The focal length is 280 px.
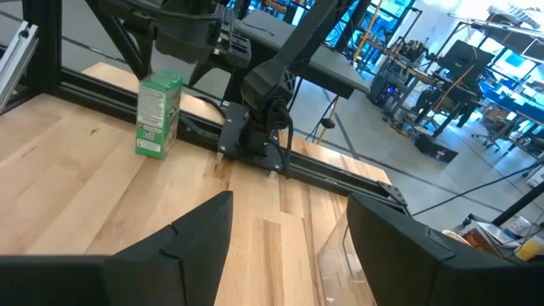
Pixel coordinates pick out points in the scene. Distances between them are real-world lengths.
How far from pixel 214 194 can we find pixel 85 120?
243 mm

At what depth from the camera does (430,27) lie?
4688 mm

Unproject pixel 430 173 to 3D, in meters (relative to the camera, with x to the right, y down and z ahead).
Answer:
(1.999, 0.240, 3.413)

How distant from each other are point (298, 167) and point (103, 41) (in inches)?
113.94

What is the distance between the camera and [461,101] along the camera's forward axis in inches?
154.09

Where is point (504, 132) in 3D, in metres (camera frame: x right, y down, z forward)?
(4.051, -0.387, 4.714)

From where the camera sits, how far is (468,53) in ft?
12.176

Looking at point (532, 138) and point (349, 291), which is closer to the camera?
point (349, 291)

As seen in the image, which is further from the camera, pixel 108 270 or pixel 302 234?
pixel 302 234

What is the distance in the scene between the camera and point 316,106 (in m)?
3.498

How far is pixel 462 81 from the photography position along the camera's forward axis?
3.769 m

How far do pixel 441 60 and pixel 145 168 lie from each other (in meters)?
4.846

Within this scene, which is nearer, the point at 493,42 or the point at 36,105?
the point at 36,105

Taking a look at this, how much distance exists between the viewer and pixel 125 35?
41.2 cm

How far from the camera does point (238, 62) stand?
0.362 metres

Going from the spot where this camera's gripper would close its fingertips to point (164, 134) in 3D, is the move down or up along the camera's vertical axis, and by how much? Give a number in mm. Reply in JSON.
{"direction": "up", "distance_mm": 48}

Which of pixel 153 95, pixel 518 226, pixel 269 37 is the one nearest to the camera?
pixel 153 95

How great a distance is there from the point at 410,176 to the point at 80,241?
10.883ft

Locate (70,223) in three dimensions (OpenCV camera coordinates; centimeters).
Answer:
(-22.2, 7.7, 30.4)

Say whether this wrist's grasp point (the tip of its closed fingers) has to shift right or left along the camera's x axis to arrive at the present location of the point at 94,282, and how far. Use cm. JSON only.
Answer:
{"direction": "left", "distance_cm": 3.3}

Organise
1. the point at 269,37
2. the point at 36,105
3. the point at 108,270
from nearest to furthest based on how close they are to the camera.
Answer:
the point at 108,270 → the point at 36,105 → the point at 269,37

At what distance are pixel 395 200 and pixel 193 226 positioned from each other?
630 millimetres

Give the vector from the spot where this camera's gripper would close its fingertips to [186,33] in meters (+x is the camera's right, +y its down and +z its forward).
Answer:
(-0.100, -0.148, 0.185)

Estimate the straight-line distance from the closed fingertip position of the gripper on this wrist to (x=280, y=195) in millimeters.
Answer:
390

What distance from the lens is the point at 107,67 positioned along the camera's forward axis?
1.933 feet

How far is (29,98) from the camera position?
1.408ft

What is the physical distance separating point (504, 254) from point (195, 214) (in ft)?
10.102
